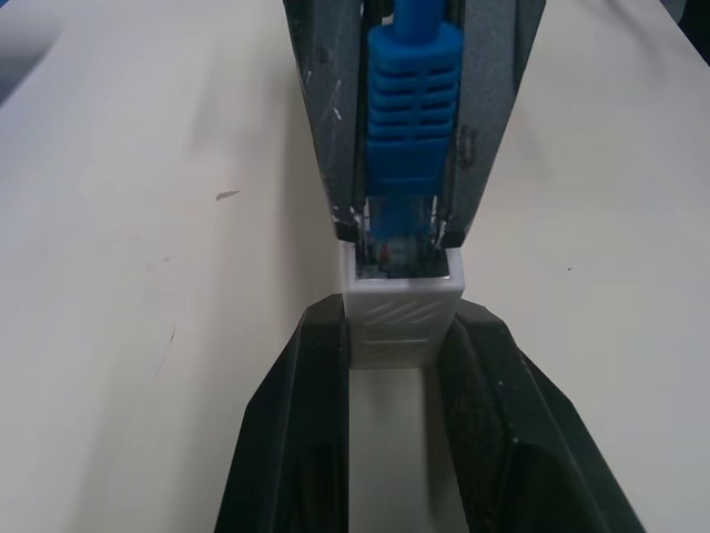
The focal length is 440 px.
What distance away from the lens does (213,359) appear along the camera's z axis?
10.2cm

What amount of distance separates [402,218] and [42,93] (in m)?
0.178

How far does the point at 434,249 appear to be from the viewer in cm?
7.1

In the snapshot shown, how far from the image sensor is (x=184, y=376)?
0.328 feet

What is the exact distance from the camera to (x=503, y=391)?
0.063 m

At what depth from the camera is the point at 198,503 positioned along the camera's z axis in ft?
0.277

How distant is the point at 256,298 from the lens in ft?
0.366

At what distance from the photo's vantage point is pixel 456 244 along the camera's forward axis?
69 mm

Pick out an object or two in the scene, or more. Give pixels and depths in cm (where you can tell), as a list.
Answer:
- blue cable (409, 111)
- white coupler (398, 315): 7.6 cm

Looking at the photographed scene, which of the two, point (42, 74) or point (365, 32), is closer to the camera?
point (365, 32)

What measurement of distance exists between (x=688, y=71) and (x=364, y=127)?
17.6 cm

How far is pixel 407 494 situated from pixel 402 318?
34 mm

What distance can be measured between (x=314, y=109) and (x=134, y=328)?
0.250 feet

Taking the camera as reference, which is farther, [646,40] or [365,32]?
[646,40]

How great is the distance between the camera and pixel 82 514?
0.084 meters

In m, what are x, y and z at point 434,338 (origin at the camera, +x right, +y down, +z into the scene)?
(0.015, 0.013, 0.083)

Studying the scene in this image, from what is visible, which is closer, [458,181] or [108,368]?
[458,181]

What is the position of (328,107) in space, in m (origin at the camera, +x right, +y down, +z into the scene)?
(-0.004, -0.023, 0.062)
